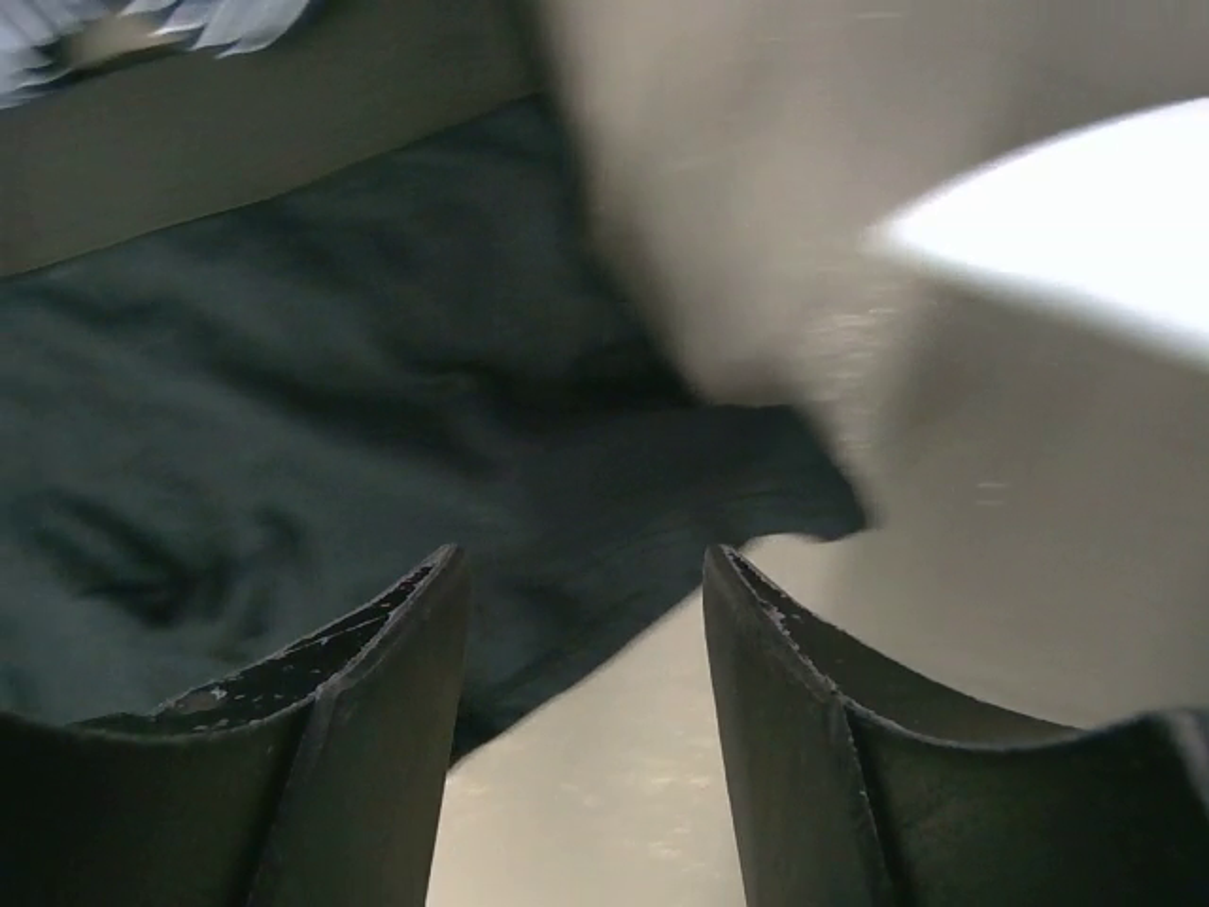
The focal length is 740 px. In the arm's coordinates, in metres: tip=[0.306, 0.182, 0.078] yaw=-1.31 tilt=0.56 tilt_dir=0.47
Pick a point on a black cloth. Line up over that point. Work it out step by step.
Black cloth: at (316, 386)
Spot straight below the gripper: (617, 461)
Offset right in the image ≈ -0.087 m
Offset up in the image ≈ 0.018 m
Image right, in the arm's axes = (cos(yaw), sin(yaw)) = (cos(-1.31), sin(-1.31)) = (0.258, -0.966)
Image up, in the arm's axes = (-sin(yaw), cos(yaw)) = (0.966, 0.258)
Move = offset right × image right + offset up × image up = -0.087 × (0.258, -0.966) + 0.018 × (0.966, 0.258) = (-0.005, 0.089) m
Goal = tip + move = (0.306, 0.182) + (-0.005, 0.089) = (0.301, 0.271) m
Distance to move = √((-0.005)² + 0.089²) = 0.089 m
Already lined up (within 0.02 m)? 0.089 ≥ 0.02, so no
